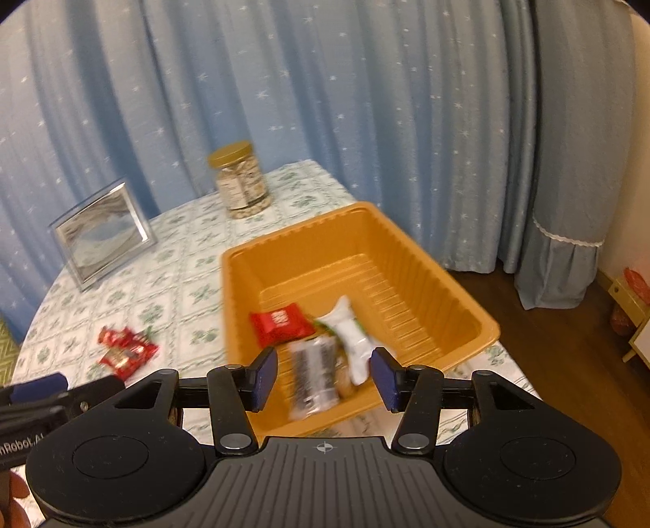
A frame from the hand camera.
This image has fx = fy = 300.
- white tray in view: false
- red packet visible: true
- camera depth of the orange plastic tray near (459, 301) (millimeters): 241
